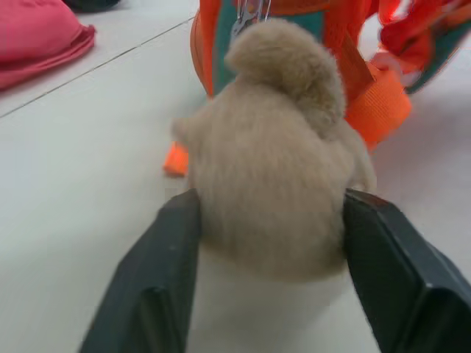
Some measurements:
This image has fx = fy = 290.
Checking: how far is the plush bear from my camera right now? Tell me briefly. -> Its depth is about 8.3 cm.
Width across the plush bear, please. Tell me briefly. -> Something like 6.1 cm.
